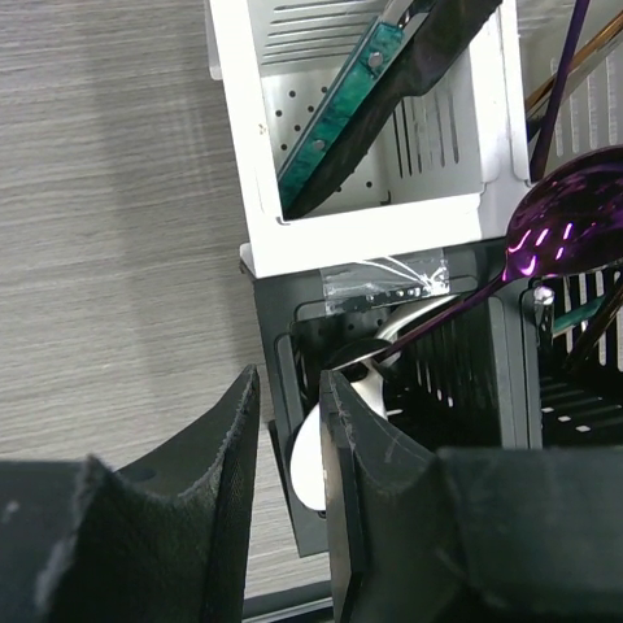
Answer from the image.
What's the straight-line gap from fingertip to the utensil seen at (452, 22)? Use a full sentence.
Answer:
The utensil seen at (452, 22) sits 131 millimetres from the gripper's fingertips.
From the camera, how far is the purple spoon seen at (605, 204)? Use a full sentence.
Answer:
Relative to the camera, the purple spoon seen at (605, 204) sits at a depth of 147 millimetres.
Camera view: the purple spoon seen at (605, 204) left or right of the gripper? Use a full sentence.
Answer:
To grasp the purple spoon seen at (605, 204), the jaws have to slide right.
